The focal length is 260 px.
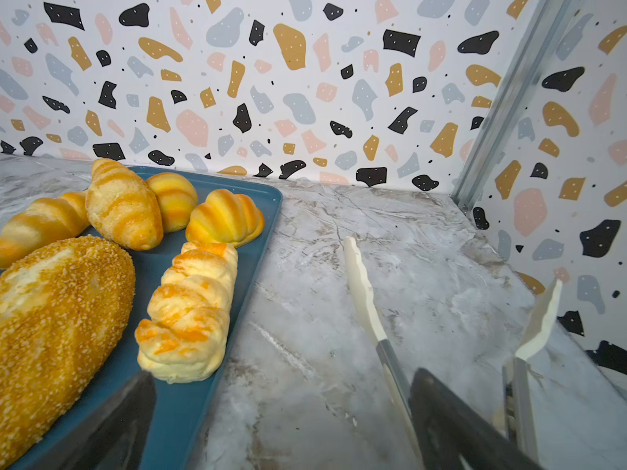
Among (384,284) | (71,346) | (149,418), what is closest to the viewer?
(149,418)

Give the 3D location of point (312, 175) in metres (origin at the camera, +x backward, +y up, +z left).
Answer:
(-0.503, 0.105, 0.005)

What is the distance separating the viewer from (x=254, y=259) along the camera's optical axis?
0.29 meters

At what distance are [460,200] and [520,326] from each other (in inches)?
11.09

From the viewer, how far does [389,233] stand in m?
0.37

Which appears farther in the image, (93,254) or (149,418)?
(93,254)

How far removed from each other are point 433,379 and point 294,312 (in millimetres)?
168

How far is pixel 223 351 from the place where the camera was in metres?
0.18

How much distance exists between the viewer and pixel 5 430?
11.9 centimetres

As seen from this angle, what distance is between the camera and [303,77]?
41.5 centimetres

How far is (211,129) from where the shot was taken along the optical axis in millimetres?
450

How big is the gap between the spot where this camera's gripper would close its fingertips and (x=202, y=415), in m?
0.10

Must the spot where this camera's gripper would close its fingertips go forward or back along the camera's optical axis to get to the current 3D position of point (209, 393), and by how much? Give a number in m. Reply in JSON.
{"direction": "forward", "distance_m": 0.073}

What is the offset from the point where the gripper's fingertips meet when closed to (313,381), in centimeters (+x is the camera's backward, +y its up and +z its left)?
(-10.7, -5.4, -1.1)

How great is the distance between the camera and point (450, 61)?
0.42m

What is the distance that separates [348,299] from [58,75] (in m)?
0.56

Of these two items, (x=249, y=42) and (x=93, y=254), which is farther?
(x=249, y=42)

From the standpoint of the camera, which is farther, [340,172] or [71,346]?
[340,172]

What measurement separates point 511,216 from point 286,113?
1.250ft

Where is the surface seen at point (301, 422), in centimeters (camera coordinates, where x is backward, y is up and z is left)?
(-17.9, -11.8, 0.9)

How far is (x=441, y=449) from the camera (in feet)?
0.28

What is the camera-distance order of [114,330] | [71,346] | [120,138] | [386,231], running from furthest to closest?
[120,138] > [386,231] > [114,330] > [71,346]

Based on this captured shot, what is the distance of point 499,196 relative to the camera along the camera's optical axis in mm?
466

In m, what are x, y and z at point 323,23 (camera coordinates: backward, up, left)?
(-0.380, 0.284, -0.012)

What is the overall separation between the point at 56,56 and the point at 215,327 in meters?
0.52

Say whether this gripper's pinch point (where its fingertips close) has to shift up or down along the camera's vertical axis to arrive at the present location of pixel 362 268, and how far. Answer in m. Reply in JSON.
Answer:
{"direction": "up", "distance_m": 0.025}

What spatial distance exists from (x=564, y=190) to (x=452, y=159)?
0.537 ft
